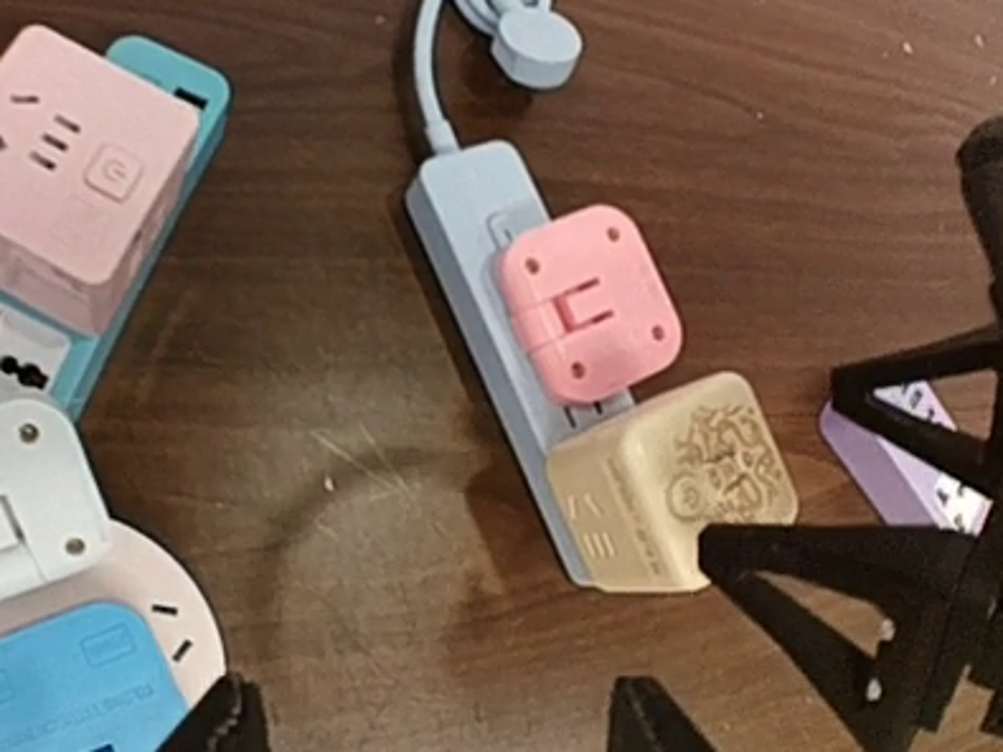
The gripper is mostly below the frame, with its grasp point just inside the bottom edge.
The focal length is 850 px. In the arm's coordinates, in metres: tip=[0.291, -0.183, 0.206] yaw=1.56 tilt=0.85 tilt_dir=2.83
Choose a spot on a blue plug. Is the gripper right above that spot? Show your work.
Blue plug: pixel (64, 730)
Spot straight below the gripper: (243, 632)
Error right in the picture ≈ -0.056 m
Error up in the picture ≈ -0.031 m
Picture right, in the arm's axes = (cos(yaw), sin(yaw)) = (cos(1.56), sin(1.56)) = (0.011, 1.000)
Picture up, in the arm's axes = (-sin(yaw), cos(yaw)) = (-1.000, 0.011)
Move = error right × picture right + error up × picture up = -0.056 × (0.011, 1.000) + (-0.031) × (-1.000, 0.011) = (0.030, -0.056) m
Target = tip + move = (0.291, -0.183) + (0.030, -0.056) = (0.321, -0.239) m
Length of the move = √(0.030² + (-0.056)²) = 0.064 m
Lined up (within 0.02 m)? 0.064 ≥ 0.02, so no
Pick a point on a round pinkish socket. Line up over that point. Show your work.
Round pinkish socket: pixel (166, 616)
Spot straight below the gripper: (243, 632)
Error right in the picture ≈ -0.027 m
Error up in the picture ≈ 0.005 m
Picture right, in the arm's axes = (cos(yaw), sin(yaw)) = (cos(1.56), sin(1.56)) = (0.011, 1.000)
Picture up, in the arm's axes = (-sin(yaw), cos(yaw)) = (-1.000, 0.011)
Move = error right × picture right + error up × picture up = -0.027 × (0.011, 1.000) + 0.005 × (-1.000, 0.011) = (-0.005, -0.027) m
Target = tip + move = (0.291, -0.183) + (-0.005, -0.027) = (0.286, -0.210) m
Length of the move = √((-0.005)² + (-0.027)²) = 0.027 m
Lined up already (within 0.02 m)? 0.027 ≥ 0.02, so no
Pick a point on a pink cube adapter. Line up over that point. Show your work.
Pink cube adapter: pixel (64, 171)
Spot straight below the gripper: (243, 632)
Error right in the picture ≈ -0.066 m
Error up in the picture ≈ 0.115 m
Picture right, in the arm's axes = (cos(yaw), sin(yaw)) = (cos(1.56), sin(1.56)) = (0.011, 1.000)
Picture up, in the arm's axes = (-sin(yaw), cos(yaw)) = (-1.000, 0.011)
Move = error right × picture right + error up × picture up = -0.066 × (0.011, 1.000) + 0.115 × (-1.000, 0.011) = (-0.116, -0.065) m
Target = tip + move = (0.291, -0.183) + (-0.116, -0.065) = (0.175, -0.248) m
Length of the move = √((-0.116)² + (-0.065)²) = 0.133 m
Lined up already (within 0.02 m)? 0.133 ≥ 0.02, so no
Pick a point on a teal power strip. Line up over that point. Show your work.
Teal power strip: pixel (173, 64)
Spot straight below the gripper: (243, 632)
Error right in the picture ≈ -0.045 m
Error up in the picture ≈ 0.194 m
Picture right, in the arm's axes = (cos(yaw), sin(yaw)) = (cos(1.56), sin(1.56)) = (0.011, 1.000)
Picture up, in the arm's axes = (-sin(yaw), cos(yaw)) = (-1.000, 0.011)
Move = error right × picture right + error up × picture up = -0.045 × (0.011, 1.000) + 0.194 × (-1.000, 0.011) = (-0.194, -0.043) m
Target = tip + move = (0.291, -0.183) + (-0.194, -0.043) = (0.097, -0.226) m
Length of the move = √((-0.194)² + (-0.043)²) = 0.199 m
Lined up already (within 0.02 m)? 0.199 ≥ 0.02, so no
